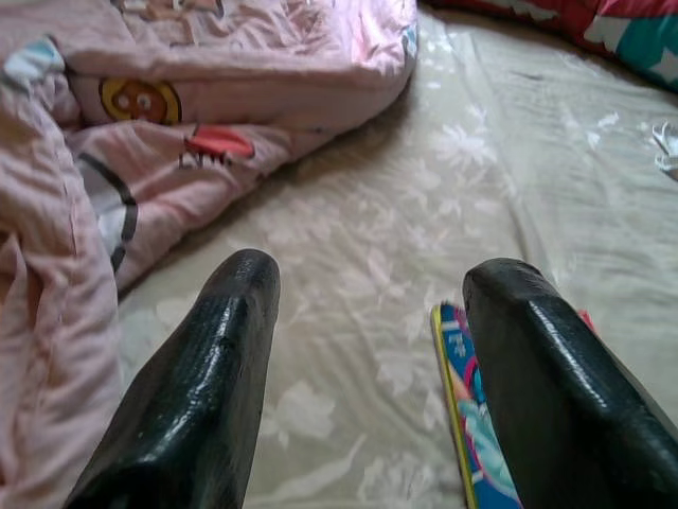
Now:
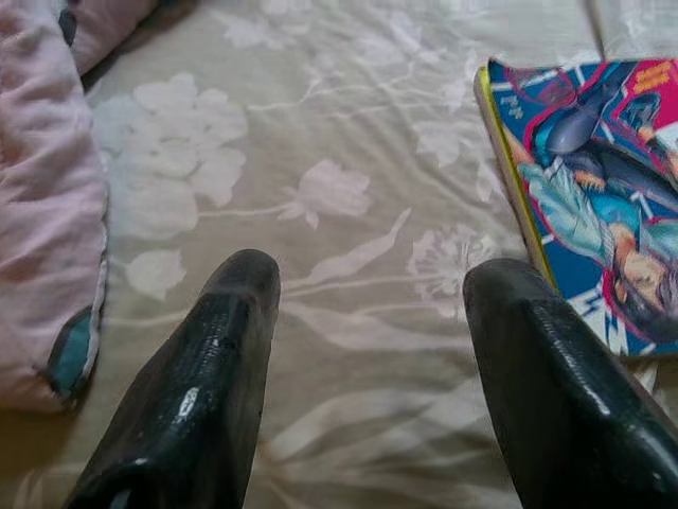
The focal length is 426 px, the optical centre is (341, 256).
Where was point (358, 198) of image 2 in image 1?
[324, 421]
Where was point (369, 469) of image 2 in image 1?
out of view
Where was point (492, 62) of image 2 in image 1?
[444, 304]
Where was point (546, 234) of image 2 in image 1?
[476, 471]
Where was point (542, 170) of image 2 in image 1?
[478, 406]
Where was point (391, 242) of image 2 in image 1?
[347, 466]
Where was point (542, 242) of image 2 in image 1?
[472, 478]
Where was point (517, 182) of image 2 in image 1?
[456, 417]
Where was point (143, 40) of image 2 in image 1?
[170, 262]
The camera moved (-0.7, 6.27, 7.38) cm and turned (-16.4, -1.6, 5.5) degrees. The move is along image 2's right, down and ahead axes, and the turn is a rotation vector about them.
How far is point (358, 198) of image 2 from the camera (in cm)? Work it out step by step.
Same point in image 1: (324, 421)
Lens distortion: small
Without the rotation = (324, 421) rotated by (16.4, 1.6, -5.5) degrees = (346, 292)
Disparity in y = 292 − 198 = 94 px
Pixels from centre = 292 − 256 = 36 px
Depth = (focal length × move down − pixels from centre × move ahead) ÷ disparity = (426 × 6.27 − 36 × 7.38) ÷ 94 = (2671.02 − 265.68) ÷ 94 = 2405.34 ÷ 94 = 25.6 cm
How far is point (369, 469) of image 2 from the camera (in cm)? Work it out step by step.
Same point in image 1: out of view, so can't triangulate
Depth by eye ≈ 20.6 cm
